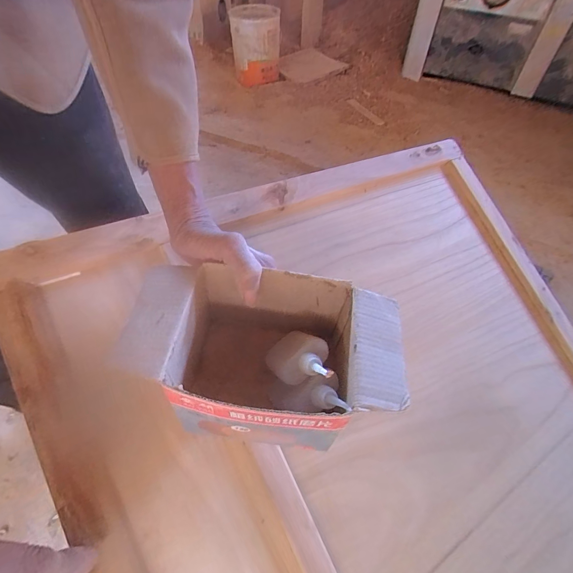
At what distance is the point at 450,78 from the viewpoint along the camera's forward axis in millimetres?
1976

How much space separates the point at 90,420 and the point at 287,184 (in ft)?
1.126

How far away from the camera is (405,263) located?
491mm

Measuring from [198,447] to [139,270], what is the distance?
0.190 m

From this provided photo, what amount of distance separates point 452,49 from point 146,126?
7.469ft

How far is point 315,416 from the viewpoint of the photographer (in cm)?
21.4

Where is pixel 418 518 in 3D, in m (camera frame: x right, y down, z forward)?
(0.148, 0.261, 0.380)

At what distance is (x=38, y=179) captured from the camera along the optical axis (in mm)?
447

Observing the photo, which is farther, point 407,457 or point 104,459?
point 407,457

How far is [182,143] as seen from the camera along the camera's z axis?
29.6 centimetres

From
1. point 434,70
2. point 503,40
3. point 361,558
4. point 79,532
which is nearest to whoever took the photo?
point 79,532

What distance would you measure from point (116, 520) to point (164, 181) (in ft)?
0.966

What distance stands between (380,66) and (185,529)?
2.561 meters

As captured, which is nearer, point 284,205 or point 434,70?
point 284,205

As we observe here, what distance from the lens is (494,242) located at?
21.86 inches

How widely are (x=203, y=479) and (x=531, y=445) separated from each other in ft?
1.391

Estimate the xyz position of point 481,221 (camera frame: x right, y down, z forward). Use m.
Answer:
(0.321, -0.107, 0.557)

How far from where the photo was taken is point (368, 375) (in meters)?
0.233

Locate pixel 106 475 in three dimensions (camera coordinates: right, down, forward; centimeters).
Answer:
(-15.7, 16.6, 29.7)

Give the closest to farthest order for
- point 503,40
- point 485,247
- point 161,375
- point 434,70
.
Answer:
point 161,375
point 485,247
point 503,40
point 434,70

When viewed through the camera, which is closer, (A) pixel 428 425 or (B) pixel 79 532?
(B) pixel 79 532

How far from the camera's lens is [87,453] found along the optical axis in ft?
0.968

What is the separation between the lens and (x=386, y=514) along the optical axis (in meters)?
0.370
